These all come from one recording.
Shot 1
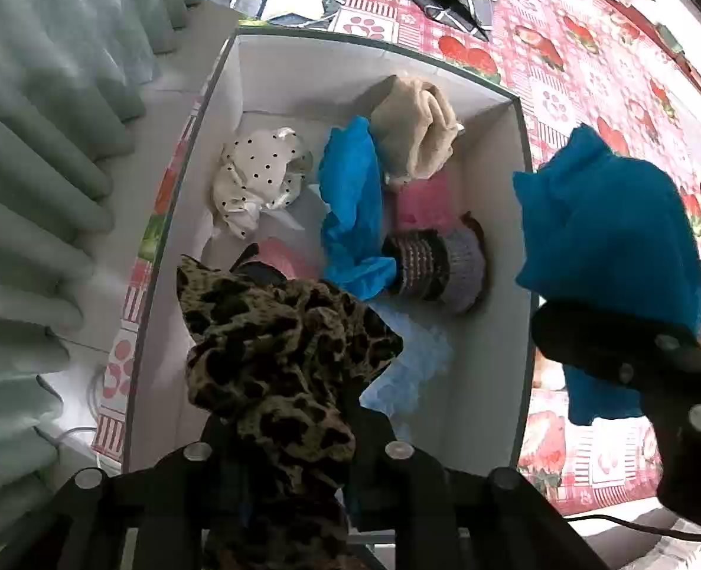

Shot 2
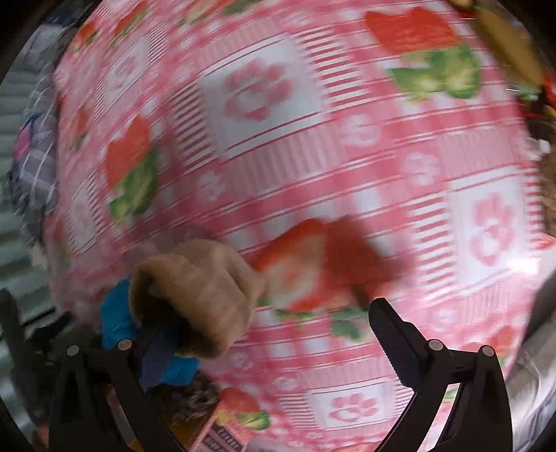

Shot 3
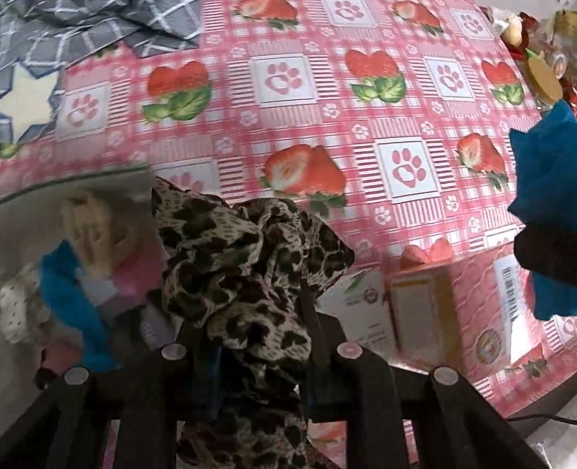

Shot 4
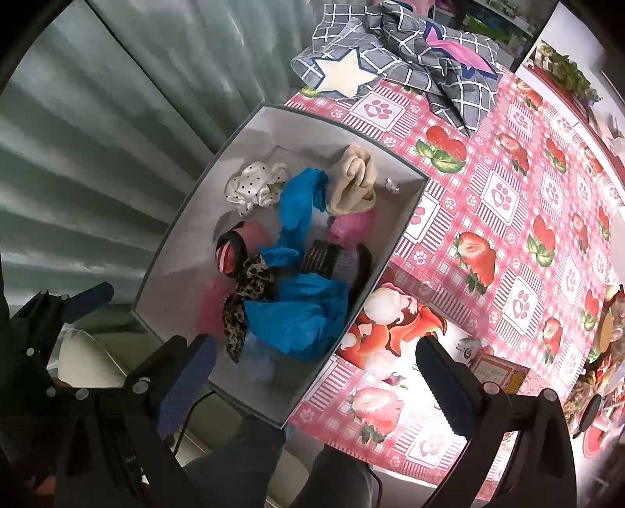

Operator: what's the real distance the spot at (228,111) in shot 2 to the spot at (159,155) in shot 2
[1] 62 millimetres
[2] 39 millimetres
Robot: 1
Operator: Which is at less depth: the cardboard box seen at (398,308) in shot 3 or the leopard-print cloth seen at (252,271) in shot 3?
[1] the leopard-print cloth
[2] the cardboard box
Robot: 1
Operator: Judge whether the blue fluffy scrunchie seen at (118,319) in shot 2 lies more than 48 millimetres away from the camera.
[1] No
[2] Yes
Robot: 2
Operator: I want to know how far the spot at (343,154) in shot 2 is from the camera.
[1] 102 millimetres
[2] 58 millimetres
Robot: 1
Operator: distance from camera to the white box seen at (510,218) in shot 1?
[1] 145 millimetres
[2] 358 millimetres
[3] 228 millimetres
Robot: 3
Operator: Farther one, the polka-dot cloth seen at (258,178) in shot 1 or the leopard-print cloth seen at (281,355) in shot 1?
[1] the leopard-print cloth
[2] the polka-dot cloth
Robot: 2
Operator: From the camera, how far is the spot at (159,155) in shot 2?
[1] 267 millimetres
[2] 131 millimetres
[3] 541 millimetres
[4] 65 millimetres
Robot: 2
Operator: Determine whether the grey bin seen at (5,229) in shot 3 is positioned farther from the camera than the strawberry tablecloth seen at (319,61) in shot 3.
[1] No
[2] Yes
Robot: 1
